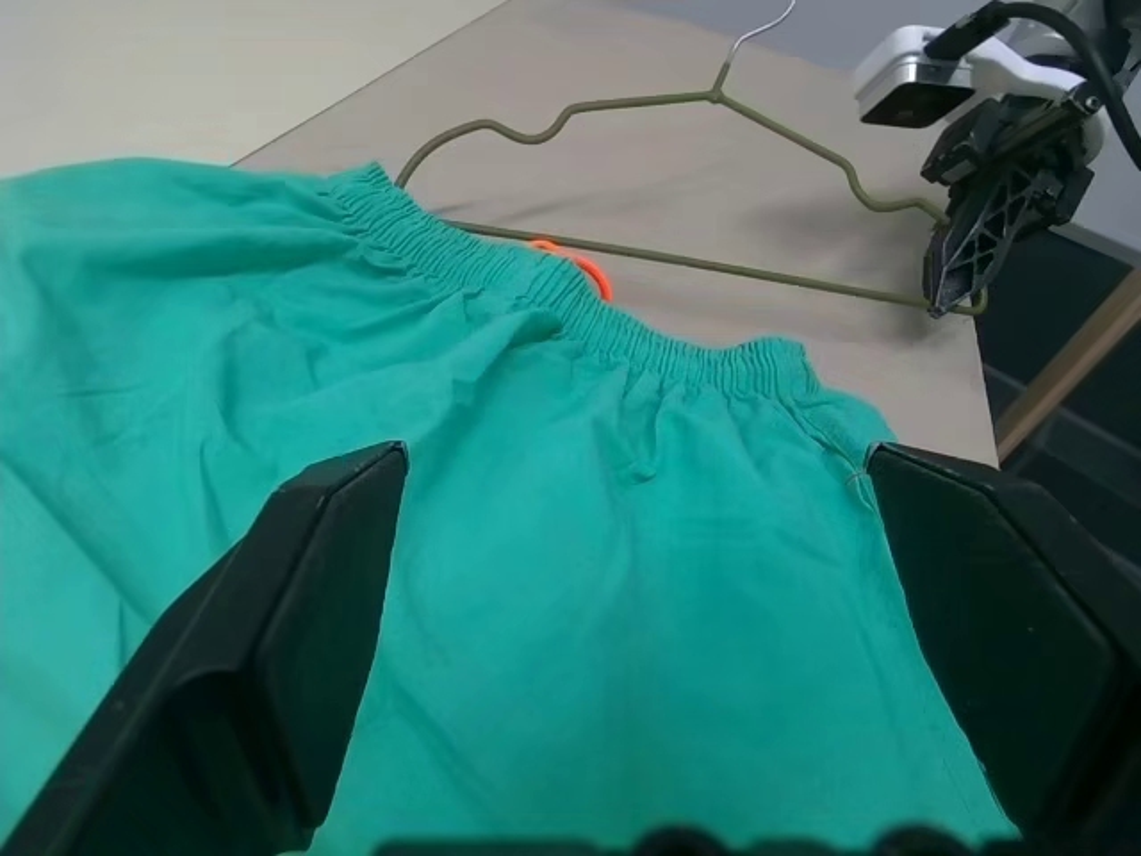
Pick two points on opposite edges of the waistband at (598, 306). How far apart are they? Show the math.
Physical size ≈ 21.1 cm
Endpoints: (330, 194), (808, 395)
Apparent size = sqrt((808 - 330)^2 + (395 - 194)^2) = 519 px
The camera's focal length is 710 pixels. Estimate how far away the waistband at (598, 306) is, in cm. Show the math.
Distance from the camera = focal length * physical size / apparent size = 710 * 21.1 / 519 = 28.9 cm
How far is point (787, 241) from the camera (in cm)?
39.0
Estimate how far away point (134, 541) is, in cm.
18.9
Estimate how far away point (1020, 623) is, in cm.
7.0
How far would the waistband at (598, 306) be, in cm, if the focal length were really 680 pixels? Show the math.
Distance from the camera = focal length * physical size / apparent size = 680 * 21.1 / 519 = 27.6 cm
